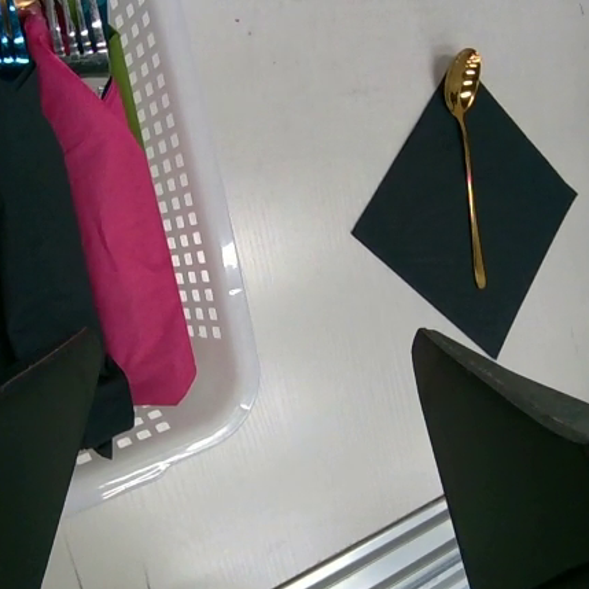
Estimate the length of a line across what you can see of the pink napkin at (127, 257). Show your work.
True size ≈ 17.2 cm
Opposite edges: (80, 79), (167, 404)
Apparent size = √((167 − 80)² + (404 − 79)²) = 336 px
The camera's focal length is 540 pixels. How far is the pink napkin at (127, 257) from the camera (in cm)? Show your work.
Depth = focal length × true size / apparent size = 540 × 17.2 / 336 = 27.6 cm
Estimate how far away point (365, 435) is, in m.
0.442
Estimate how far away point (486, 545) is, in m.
0.103
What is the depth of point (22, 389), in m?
0.104
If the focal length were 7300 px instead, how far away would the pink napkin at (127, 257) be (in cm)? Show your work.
Depth = focal length × true size / apparent size = 7300 × 17.2 / 336 = 373.7 cm
